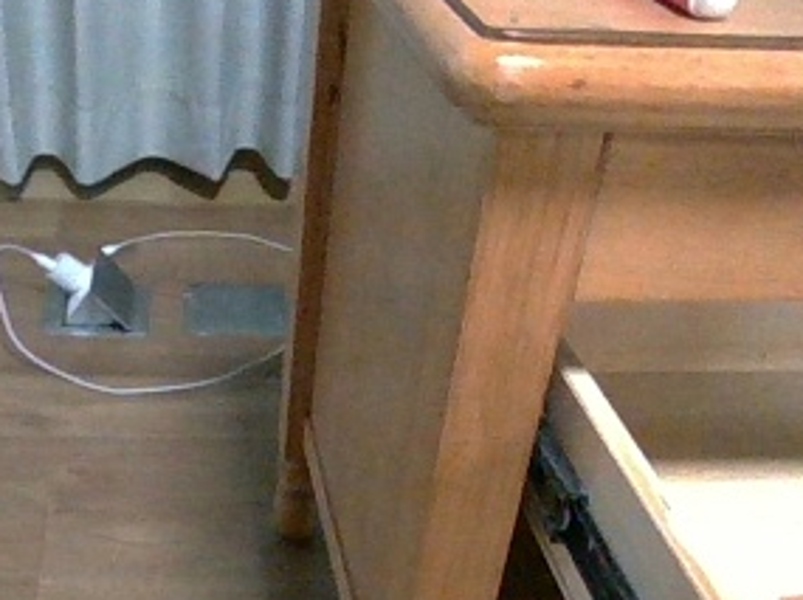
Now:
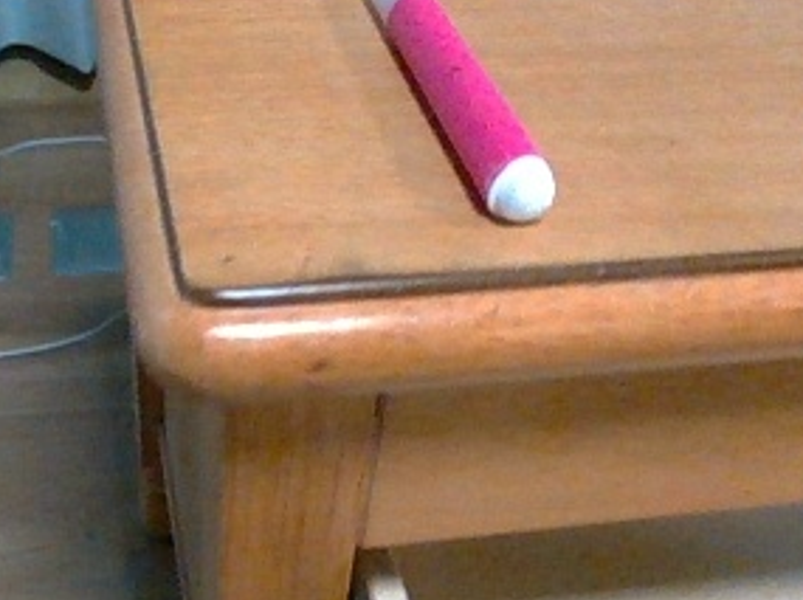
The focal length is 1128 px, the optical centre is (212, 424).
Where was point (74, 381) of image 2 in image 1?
[207, 415]
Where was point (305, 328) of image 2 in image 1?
[569, 56]
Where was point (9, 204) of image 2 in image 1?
[146, 279]
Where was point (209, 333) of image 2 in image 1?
[501, 59]
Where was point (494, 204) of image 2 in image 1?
[692, 5]
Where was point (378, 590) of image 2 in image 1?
[573, 373]
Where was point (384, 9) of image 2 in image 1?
out of view
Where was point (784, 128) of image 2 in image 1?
out of view
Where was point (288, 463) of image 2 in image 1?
[533, 196]
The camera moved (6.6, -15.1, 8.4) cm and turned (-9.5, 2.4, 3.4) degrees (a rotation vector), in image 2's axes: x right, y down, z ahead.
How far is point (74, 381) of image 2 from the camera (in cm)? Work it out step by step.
In image 1: (207, 415)
Lens distortion: small
Corrected for the turn = (207, 415) rotated by (9.5, -2.4, -3.4) degrees = (153, 228)
Shift in y = 228 - 381 = -153 px
Pixels from centre = 228 - 424 = -196 px
Depth = (focal length * move down - pixels from centre * move ahead) / shift = (1128 * (-15.1) - (-196) * 8.4) / (-153) = (-17032.8 - (-1646.4)) / (-153) = -15386.4 / (-153) = 100.6 cm
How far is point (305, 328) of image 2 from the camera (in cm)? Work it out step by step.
In image 1: (569, 56)
Lens distortion: small
Corrected for the turn = (569, 56) rotated by (9.5, -2.4, -3.4) degrees = (512, -180)
Shift in y = -180 - 328 = -508 px
Pixels from centre = -180 - 424 = -604 px
Depth = (focal length * move down - pixels from centre * move ahead) / shift = (1128 * (-15.1) - (-604) * 8.4) / (-508) = (-17032.8 - (-5073.6)) / (-508) = -11959.2 / (-508) = 23.5 cm
